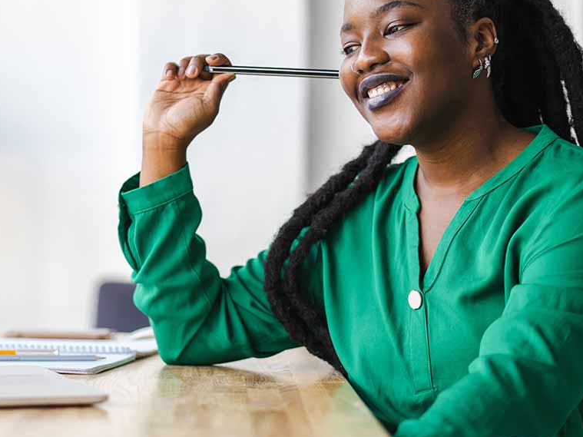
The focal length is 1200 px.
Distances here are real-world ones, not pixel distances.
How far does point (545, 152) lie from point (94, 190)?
190cm

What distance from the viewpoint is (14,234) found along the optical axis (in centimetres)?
305

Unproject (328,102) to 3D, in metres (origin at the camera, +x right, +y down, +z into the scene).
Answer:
(0.09, -0.30, 3.08)

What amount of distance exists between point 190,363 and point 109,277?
5.14 feet

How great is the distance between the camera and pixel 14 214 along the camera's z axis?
3.05 m

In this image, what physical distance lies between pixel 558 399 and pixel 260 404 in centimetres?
27

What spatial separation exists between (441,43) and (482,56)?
73 mm

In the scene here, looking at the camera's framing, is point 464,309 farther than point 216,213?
No

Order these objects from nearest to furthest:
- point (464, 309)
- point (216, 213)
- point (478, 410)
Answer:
point (478, 410) → point (464, 309) → point (216, 213)

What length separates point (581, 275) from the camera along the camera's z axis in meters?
1.14

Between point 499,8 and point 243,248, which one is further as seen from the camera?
point 243,248

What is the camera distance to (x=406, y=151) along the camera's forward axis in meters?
2.88

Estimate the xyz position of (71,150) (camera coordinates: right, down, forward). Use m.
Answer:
(-0.56, -0.18, 3.05)

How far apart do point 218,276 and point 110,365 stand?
184 mm

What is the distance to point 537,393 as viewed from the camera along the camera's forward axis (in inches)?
41.2

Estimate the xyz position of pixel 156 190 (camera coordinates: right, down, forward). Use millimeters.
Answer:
(-149, -31, 1313)

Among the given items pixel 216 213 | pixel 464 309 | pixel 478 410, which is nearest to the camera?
pixel 478 410

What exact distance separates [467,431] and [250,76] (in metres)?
2.02

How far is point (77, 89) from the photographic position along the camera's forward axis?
9.94 ft

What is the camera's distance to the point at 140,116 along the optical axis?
299 centimetres

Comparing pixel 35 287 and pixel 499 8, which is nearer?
pixel 499 8

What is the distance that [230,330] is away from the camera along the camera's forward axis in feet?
4.37

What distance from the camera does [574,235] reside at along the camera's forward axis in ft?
3.82
